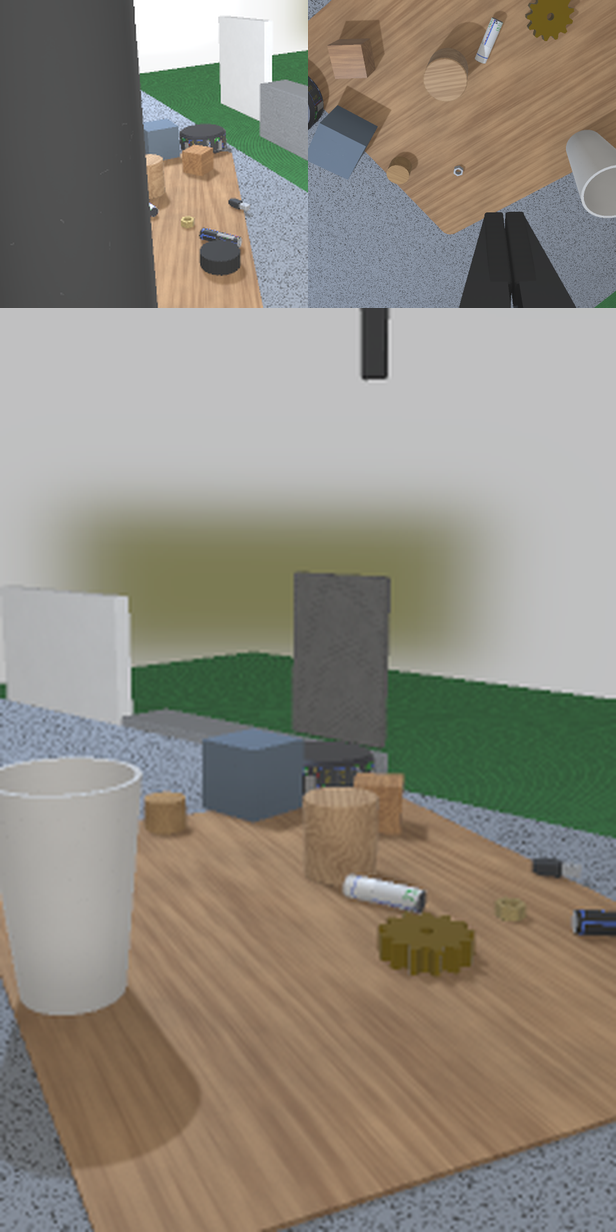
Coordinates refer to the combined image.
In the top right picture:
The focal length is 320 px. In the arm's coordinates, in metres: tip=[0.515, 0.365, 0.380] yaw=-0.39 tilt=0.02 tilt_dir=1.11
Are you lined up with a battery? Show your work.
Battery: at (488, 40)
Where the gripper would land: (482, 56)
Offset right in the picture ≈ 0.008 m
Offset up in the picture ≈ 0.017 m
Picture right, in the arm's axes = (cos(yaw), sin(yaw)) = (cos(-0.39), sin(-0.39)) = (0.925, -0.380)
Picture up, in the arm's axes = (-sin(yaw), cos(yaw)) = (0.380, 0.925)
Move = offset right × picture right + offset up × picture up = 0.008 × (0.925, -0.380) + 0.017 × (0.380, 0.925) = (0.014, 0.013) m
Goal = tip + move = (0.515, 0.365) + (0.014, 0.013) = (0.529, 0.378) m
Distance to move = √(0.014² + 0.013²) = 0.019 m
Lined up (within 0.02 m)? 0.019 < 0.02, so yes
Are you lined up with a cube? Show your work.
Cube: at (351, 58)
Where the gripper would land: (482, 56)
Offset right in the picture ≈ -0.144 m
Offset up in the picture ≈ 0.006 m
Picture right, in the arm's axes = (cos(yaw), sin(yaw)) = (cos(-0.39), sin(-0.39)) = (0.925, -0.380)
Picture up, in the arm's axes = (-sin(yaw), cos(yaw)) = (0.380, 0.925)
Move = offset right × picture right + offset up × picture up = -0.144 × (0.925, -0.380) + 0.006 × (0.380, 0.925) = (-0.131, 0.060) m
Goal = tip + move = (0.515, 0.365) + (-0.131, 0.060) = (0.384, 0.425) m
Distance to move = √((-0.131)² + 0.060²) = 0.144 m
Lined up (within 0.02 m)? 0.144 ≥ 0.02, so no
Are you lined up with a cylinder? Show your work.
Cylinder: at (446, 75)
Where the gripper would land: (482, 56)
Offset right in the picture ≈ -0.040 m
Offset up in the picture ≈ -0.011 m
Picture right, in the arm's axes = (cos(yaw), sin(yaw)) = (cos(-0.39), sin(-0.39)) = (0.925, -0.380)
Picture up, in the arm's axes = (-sin(yaw), cos(yaw)) = (0.380, 0.925)
Move = offset right × picture right + offset up × picture up = -0.040 × (0.925, -0.380) + (-0.011) × (0.380, 0.925) = (-0.041, 0.005) m
Goal = tip + move = (0.515, 0.365) + (-0.041, 0.005) = (0.474, 0.370) m
Distance to move = √((-0.041)² + 0.005²) = 0.041 m
Lined up (within 0.02 m)? 0.041 ≥ 0.02, so no
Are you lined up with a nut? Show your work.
Nut: at (458, 172)
Where the gripper would land: (482, 56)
Offset right in the picture ≈ -0.036 m
Offset up in the picture ≈ -0.170 m
Picture right, in the arm's axes = (cos(yaw), sin(yaw)) = (cos(-0.39), sin(-0.39)) = (0.925, -0.380)
Picture up, in the arm's axes = (-sin(yaw), cos(yaw)) = (0.380, 0.925)
Move = offset right × picture right + offset up × picture up = -0.036 × (0.925, -0.380) + (-0.170) × (0.380, 0.925) = (-0.098, -0.144) m
Goal = tip + move = (0.515, 0.365) + (-0.098, -0.144) = (0.417, 0.221) m
Distance to move = √((-0.098)² + (-0.144)²) = 0.174 m
Lined up (within 0.02 m)? 0.174 ≥ 0.02, so no
